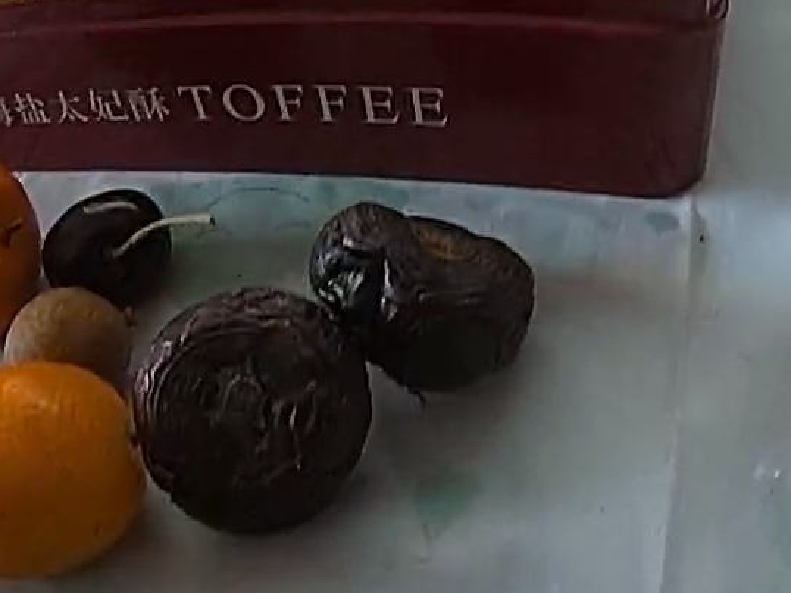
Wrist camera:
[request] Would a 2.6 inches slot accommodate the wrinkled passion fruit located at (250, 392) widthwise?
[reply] yep
